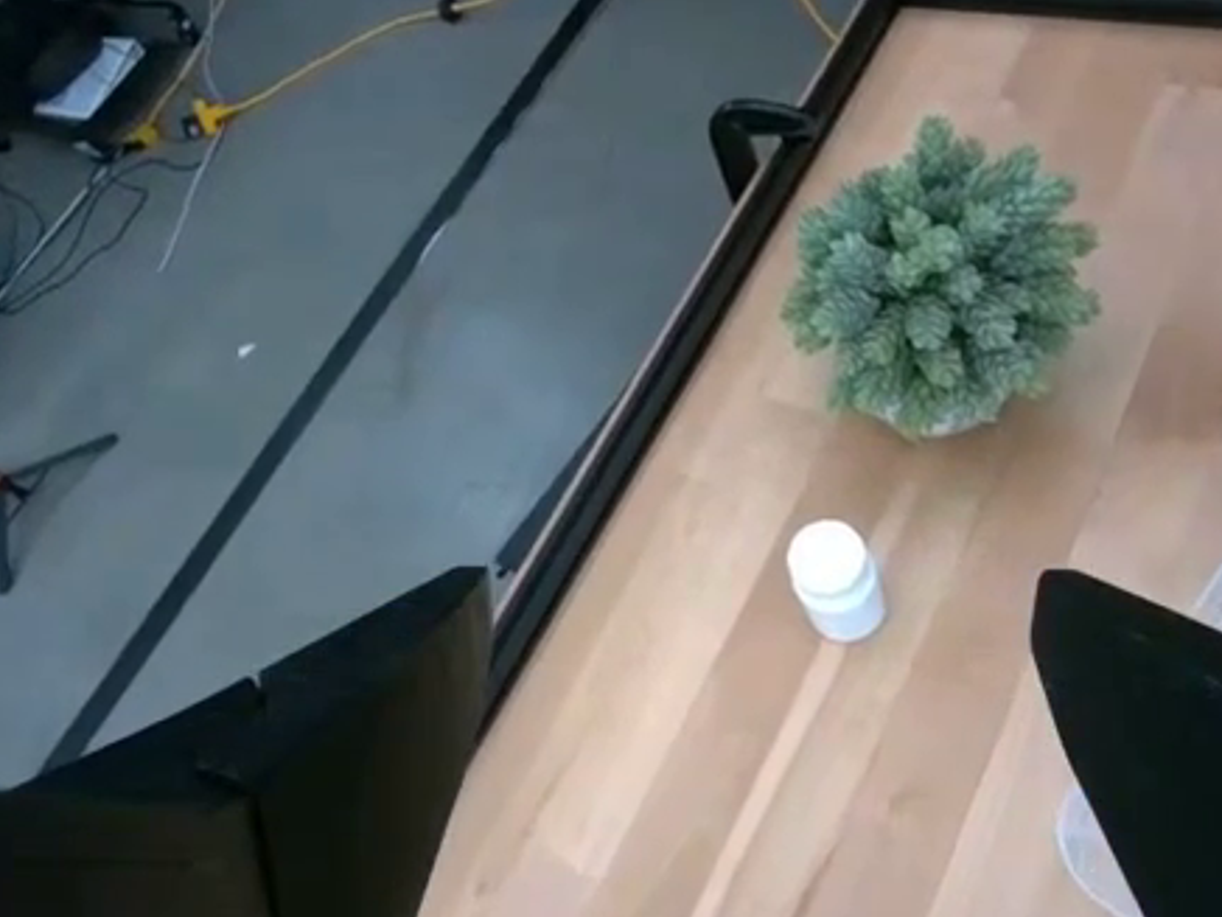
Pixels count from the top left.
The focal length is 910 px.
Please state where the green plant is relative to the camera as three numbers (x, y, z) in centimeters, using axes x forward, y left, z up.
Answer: (41.0, -13.0, 7.1)
